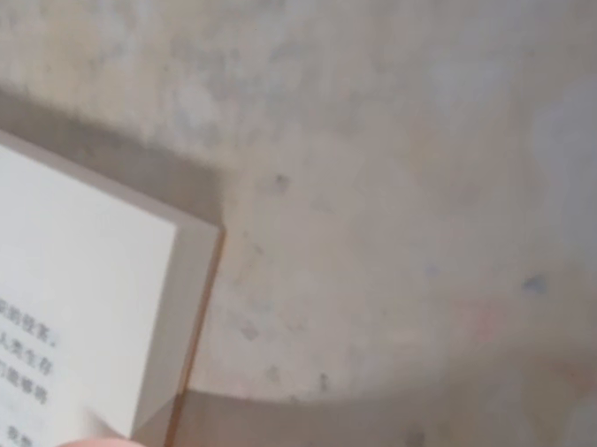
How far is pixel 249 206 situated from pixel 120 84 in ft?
0.104

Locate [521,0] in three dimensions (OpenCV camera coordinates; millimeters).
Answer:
(25, -23, 80)

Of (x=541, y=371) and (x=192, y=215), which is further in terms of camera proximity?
(x=192, y=215)

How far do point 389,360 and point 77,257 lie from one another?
5.5 cm

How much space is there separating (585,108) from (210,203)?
0.053 metres

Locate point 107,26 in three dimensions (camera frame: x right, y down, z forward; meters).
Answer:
(-0.033, -0.031, 0.106)

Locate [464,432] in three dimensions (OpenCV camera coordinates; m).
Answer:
(0.023, 0.028, 0.084)

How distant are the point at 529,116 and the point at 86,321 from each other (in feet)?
0.240

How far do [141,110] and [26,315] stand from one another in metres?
0.041

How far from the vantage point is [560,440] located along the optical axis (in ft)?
0.259

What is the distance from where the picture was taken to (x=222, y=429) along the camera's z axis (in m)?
0.100

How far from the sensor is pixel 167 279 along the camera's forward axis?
94 millimetres

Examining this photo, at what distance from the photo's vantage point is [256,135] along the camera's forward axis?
95 mm

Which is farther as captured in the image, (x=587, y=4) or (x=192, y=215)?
(x=192, y=215)

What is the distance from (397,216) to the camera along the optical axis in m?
0.086

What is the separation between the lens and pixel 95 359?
0.326 feet

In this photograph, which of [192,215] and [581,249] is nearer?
[581,249]

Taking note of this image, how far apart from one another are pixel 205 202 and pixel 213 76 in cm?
1.8

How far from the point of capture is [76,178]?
0.100 metres

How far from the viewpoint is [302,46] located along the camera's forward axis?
3.58 inches

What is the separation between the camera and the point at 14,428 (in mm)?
109
